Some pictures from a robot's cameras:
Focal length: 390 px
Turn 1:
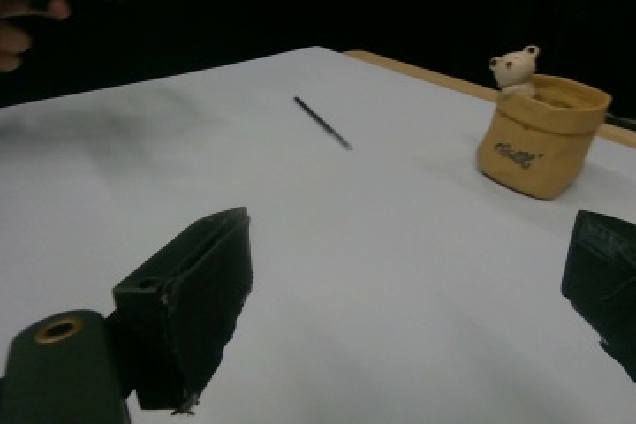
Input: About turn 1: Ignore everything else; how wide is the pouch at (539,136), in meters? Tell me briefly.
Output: From the image, the width of the pouch at (539,136) is estimated at 0.075 meters.
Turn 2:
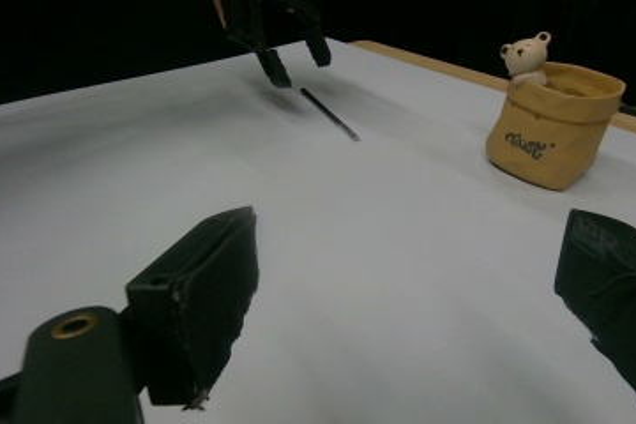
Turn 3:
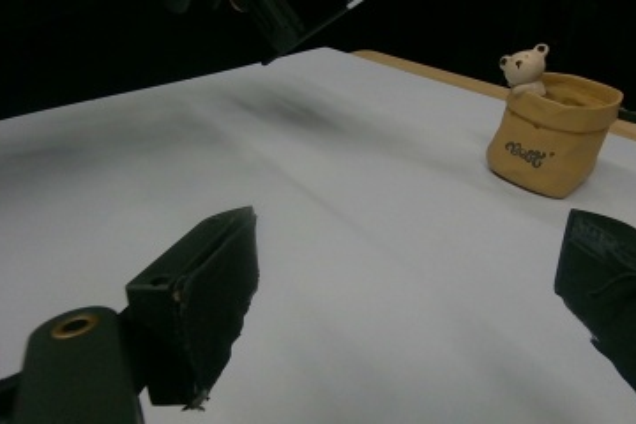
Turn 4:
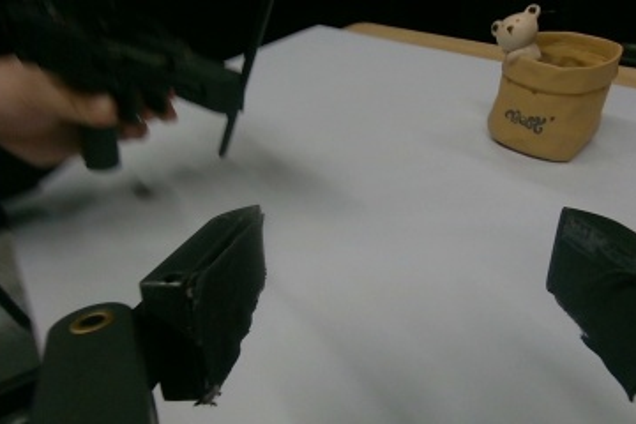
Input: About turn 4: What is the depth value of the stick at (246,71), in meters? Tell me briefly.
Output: The stick at (246,71) has a depth from the camera of 0.227 meters.
